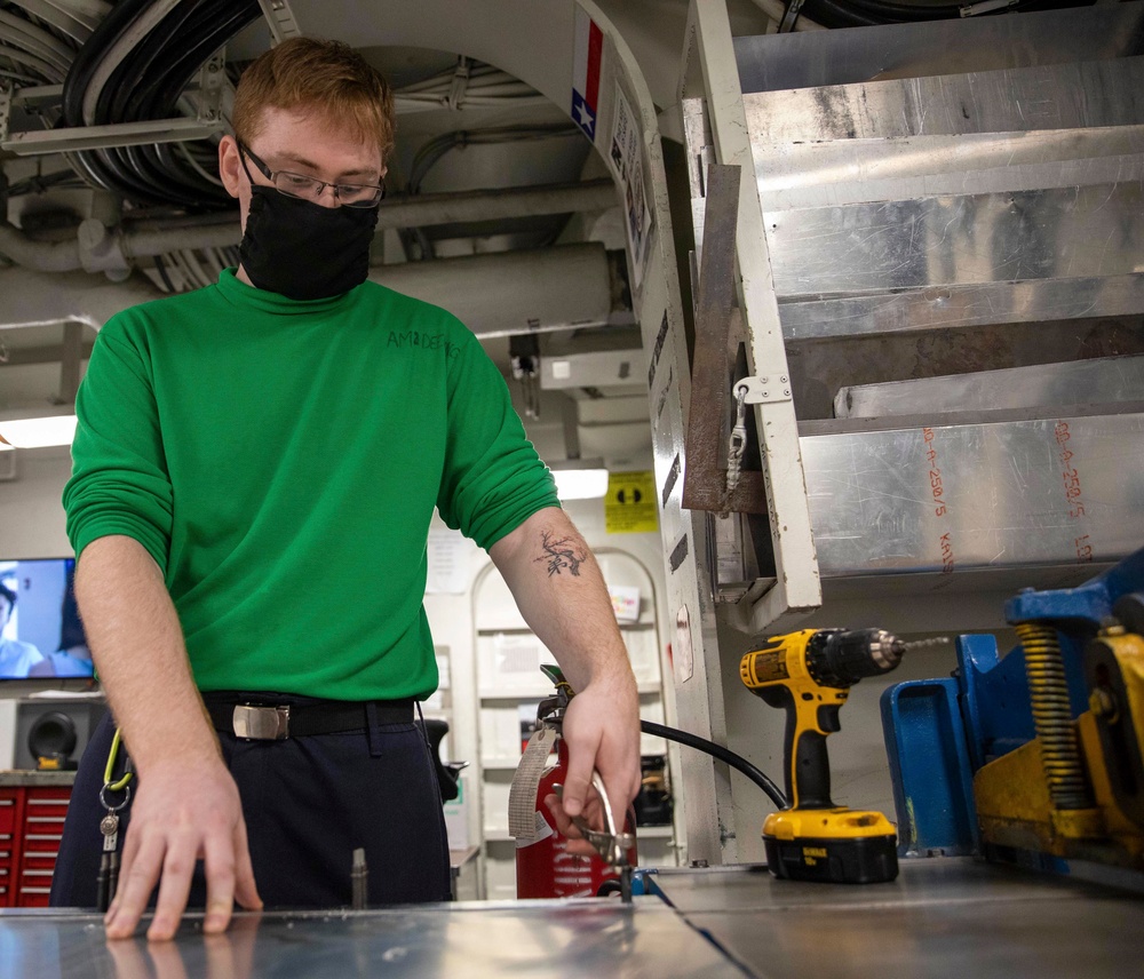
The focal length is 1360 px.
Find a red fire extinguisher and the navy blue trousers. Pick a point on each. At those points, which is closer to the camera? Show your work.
Red fire extinguisher: pixel (537, 819), depth: about 201.7 cm
Navy blue trousers: pixel (298, 818), depth: about 129.2 cm
Depths: 129.2 < 201.7
Answer: navy blue trousers
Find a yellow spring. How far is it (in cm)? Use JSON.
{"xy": [1053, 716], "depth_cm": 110.3}
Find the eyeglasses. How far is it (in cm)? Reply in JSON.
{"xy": [316, 185], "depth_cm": 141.8}
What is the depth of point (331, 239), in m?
1.43
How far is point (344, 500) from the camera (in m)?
1.38
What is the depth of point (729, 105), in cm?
171.9
